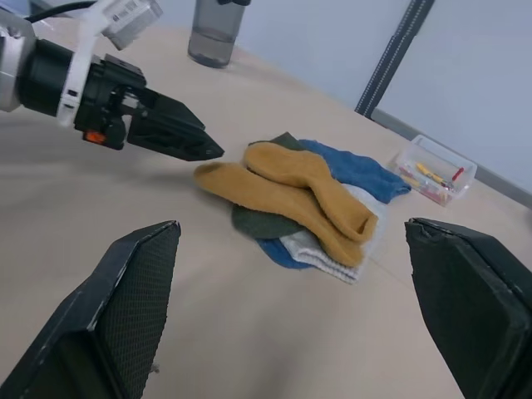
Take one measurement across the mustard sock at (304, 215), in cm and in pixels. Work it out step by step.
Actual span: about 15.6 cm
Endpoints: (209, 164), (359, 245)
Span in pixels = sqrt((359 - 209)^2 + (245 - 164)^2) = 170 px
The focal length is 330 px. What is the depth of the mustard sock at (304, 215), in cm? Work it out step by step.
Distance from the camera = focal length * actual span / span in pixels = 330 * 15.6 / 170 = 30.3 cm
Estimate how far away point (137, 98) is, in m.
0.24
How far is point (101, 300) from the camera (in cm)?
6.0
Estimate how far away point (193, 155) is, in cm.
28.3
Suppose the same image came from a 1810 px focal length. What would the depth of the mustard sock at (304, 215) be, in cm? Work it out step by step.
Distance from the camera = focal length * actual span / span in pixels = 1810 * 15.6 / 170 = 166.1 cm
